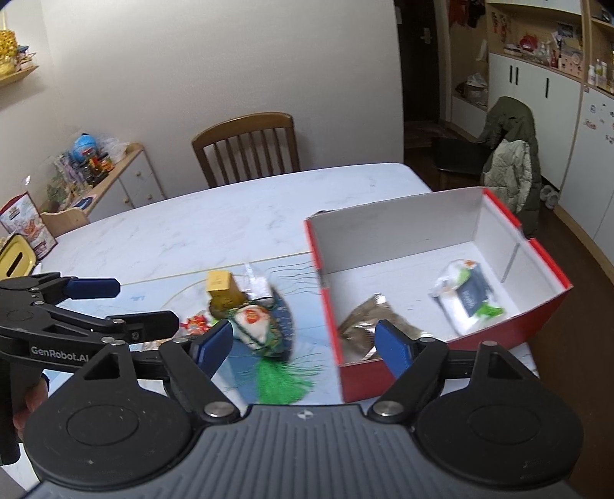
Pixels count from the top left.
direct distance the surface at (330, 181)–the surface at (459, 135): 261.5 cm.
deeper object, the surface at (377, 27) vs the surface at (429, 96): The surface at (429, 96).
the surface at (474, 181) compared to the surface at (153, 358), nearer: The surface at (153, 358).
